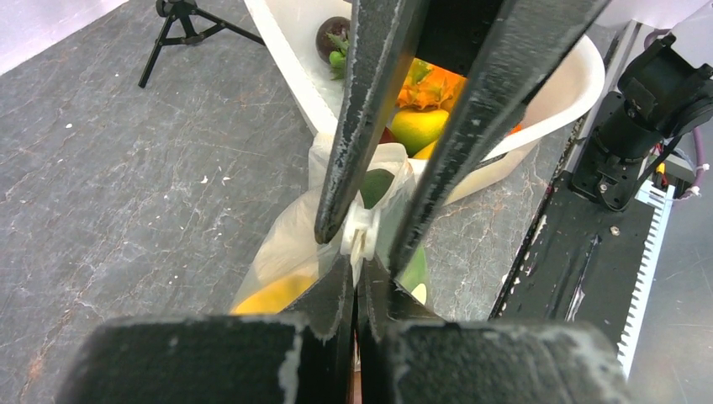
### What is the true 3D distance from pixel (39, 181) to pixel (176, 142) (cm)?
Approx. 15.6 centimeters

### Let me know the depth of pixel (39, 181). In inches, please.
Approx. 16.4 inches

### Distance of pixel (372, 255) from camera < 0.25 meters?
Yes

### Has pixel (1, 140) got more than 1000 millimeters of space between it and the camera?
No

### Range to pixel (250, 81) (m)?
Approx. 0.509 meters

